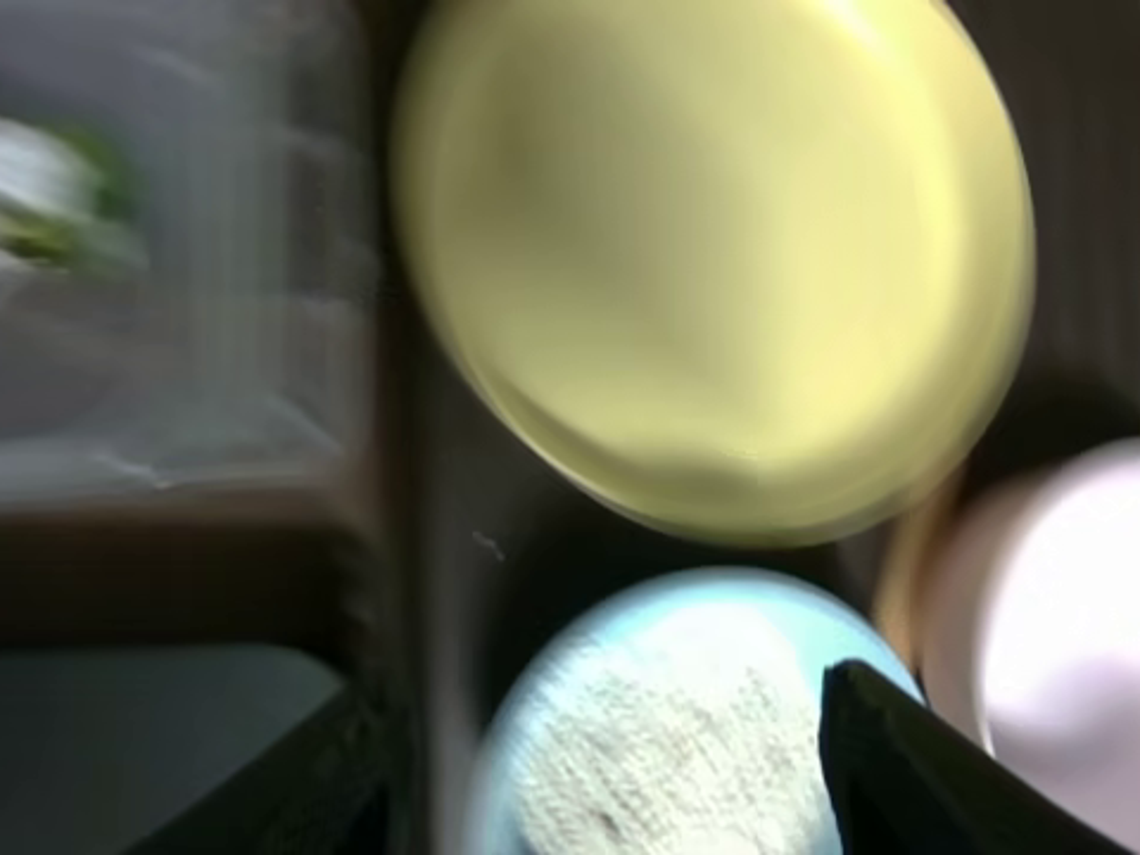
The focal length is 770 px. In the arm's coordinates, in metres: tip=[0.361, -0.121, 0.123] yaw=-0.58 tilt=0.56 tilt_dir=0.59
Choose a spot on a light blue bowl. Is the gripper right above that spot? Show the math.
Light blue bowl: at (830, 632)
Going straight down, the gripper lands at: (499, 569)
Error right in the picture ≈ 0.091 m
Error up in the picture ≈ -0.016 m
Picture right, in the arm's axes = (cos(yaw), sin(yaw)) = (cos(-0.58), sin(-0.58)) = (0.836, -0.548)
Picture up, in the arm's axes = (-sin(yaw), cos(yaw)) = (0.548, 0.836)
Move = error right × picture right + error up × picture up = 0.091 × (0.836, -0.548) + (-0.016) × (0.548, 0.836) = (0.067, -0.063) m
Goal = tip + move = (0.361, -0.121) + (0.067, -0.063) = (0.428, -0.184) m
Distance to move = √(0.067² + (-0.063)²) = 0.092 m
Lined up (within 0.02 m)? 0.092 ≥ 0.02, so no
